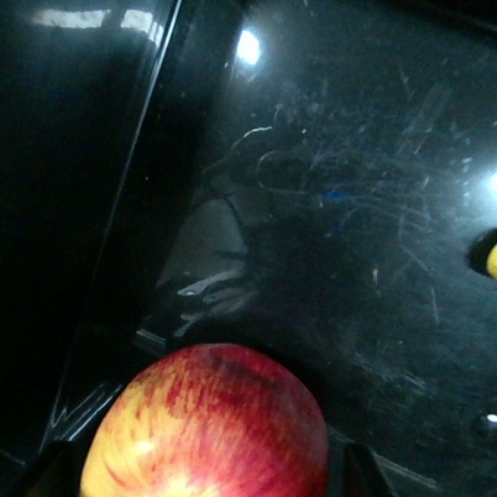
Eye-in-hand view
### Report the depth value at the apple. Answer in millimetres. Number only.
111

